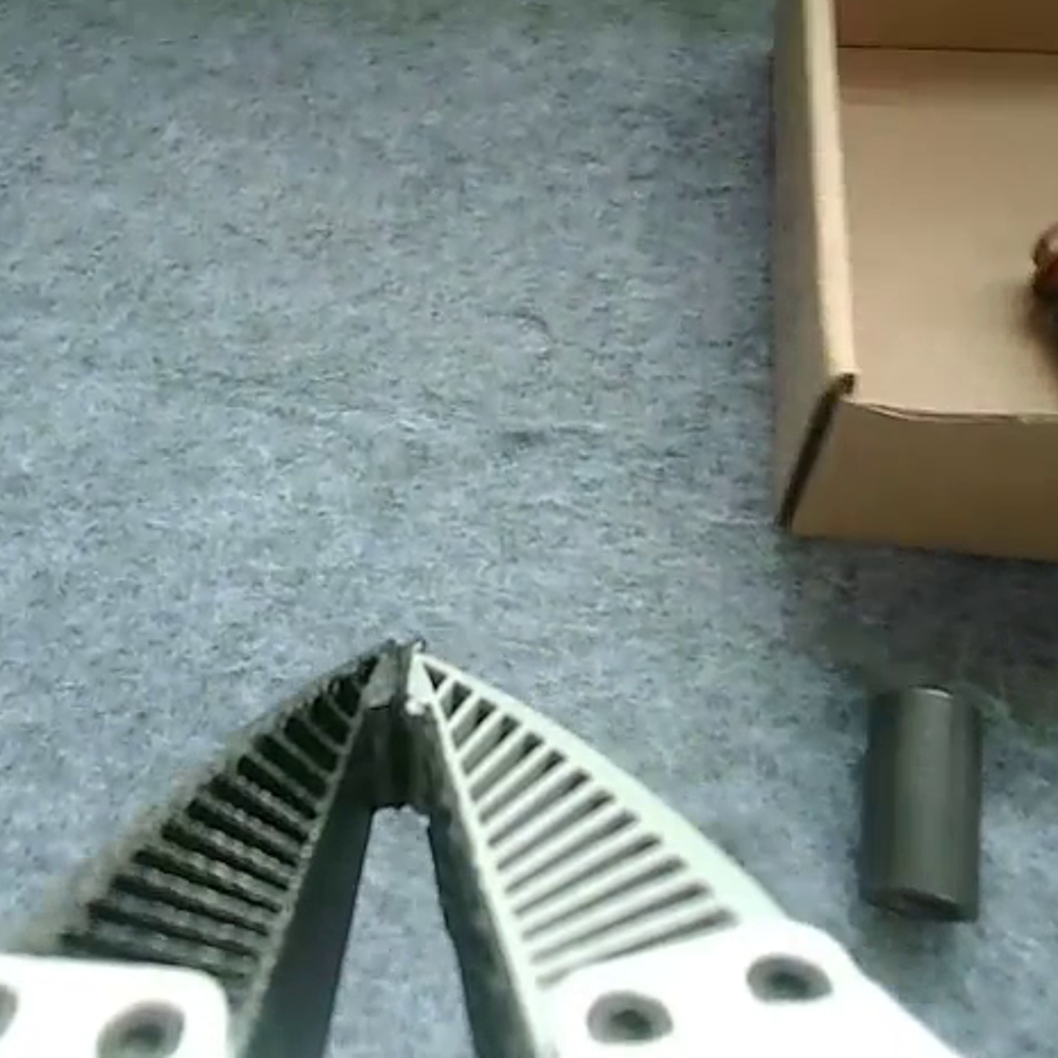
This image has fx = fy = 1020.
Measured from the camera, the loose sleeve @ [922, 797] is 17 cm away.
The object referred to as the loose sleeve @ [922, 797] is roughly 4 cm long.
